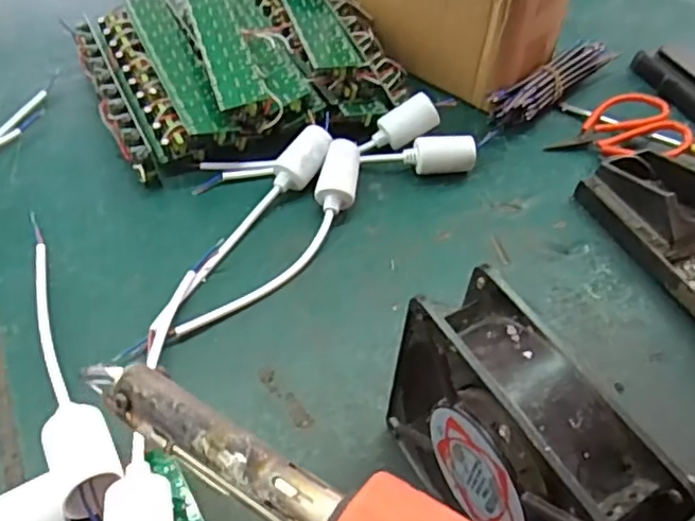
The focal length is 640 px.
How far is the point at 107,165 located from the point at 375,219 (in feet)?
0.67

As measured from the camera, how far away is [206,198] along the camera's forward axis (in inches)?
18.34

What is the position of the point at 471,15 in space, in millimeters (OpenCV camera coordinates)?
(99, -196, 495)

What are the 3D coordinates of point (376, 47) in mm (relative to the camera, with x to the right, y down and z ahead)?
(25, -184, 538)

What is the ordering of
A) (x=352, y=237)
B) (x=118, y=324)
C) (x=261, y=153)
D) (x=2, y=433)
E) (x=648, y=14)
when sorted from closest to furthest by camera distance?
(x=2, y=433) → (x=118, y=324) → (x=352, y=237) → (x=261, y=153) → (x=648, y=14)

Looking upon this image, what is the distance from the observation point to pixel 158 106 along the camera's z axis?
487 millimetres

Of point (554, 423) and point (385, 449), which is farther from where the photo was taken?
point (385, 449)

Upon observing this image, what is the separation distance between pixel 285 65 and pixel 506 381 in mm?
338

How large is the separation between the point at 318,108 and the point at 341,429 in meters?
0.25

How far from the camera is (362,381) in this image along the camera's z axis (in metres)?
0.38

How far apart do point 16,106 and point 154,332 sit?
0.27 metres

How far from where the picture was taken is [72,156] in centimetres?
48.4

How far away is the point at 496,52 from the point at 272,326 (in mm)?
288

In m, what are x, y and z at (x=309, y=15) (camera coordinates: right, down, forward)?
(-0.032, -0.209, 0.530)

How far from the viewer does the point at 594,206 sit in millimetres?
472

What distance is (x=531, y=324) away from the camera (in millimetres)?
267

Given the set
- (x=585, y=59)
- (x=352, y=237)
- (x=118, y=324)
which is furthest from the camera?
(x=585, y=59)

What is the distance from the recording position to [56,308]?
1.288 feet

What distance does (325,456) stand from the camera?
1.146 ft

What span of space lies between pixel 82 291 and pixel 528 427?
287mm

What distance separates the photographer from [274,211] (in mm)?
455

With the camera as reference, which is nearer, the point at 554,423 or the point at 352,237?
the point at 554,423

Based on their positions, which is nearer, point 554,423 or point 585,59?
point 554,423
